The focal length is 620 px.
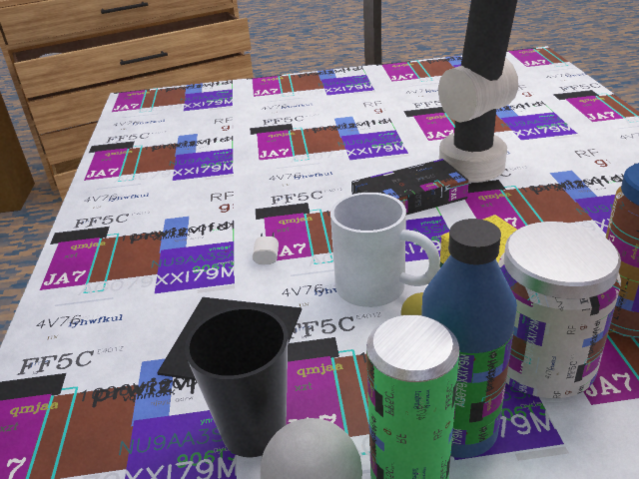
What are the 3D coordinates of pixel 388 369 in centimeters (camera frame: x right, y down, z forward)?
(3.8, 7.2, 34.2)

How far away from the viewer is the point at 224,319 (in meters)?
0.451

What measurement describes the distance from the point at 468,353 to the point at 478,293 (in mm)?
41

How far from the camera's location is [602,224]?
671mm

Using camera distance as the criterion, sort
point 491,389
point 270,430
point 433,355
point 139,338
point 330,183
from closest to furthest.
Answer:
point 433,355
point 491,389
point 270,430
point 139,338
point 330,183

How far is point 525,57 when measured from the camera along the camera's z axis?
1113 millimetres

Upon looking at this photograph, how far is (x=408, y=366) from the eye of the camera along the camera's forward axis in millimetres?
340

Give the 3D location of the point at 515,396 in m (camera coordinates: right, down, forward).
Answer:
(0.154, 0.123, 0.486)

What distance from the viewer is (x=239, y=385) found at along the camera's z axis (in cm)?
39.9

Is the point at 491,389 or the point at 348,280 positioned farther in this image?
the point at 348,280

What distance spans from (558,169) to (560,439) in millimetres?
418

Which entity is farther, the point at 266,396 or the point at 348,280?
the point at 348,280

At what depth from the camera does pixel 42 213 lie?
2.102 m

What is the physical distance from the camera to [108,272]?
65.8 centimetres

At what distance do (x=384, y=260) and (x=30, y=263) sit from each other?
159.6 cm

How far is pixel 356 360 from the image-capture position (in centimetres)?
53.0

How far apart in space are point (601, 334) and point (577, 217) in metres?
0.267

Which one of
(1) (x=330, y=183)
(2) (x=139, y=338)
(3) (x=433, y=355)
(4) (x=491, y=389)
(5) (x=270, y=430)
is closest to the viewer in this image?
(3) (x=433, y=355)

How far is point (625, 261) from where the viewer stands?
1.614 ft

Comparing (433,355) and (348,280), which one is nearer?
(433,355)

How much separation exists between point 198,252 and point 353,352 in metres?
0.230

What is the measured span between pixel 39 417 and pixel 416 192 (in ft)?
1.435

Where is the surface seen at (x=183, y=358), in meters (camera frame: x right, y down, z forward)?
(-0.119, 0.104, 0.541)
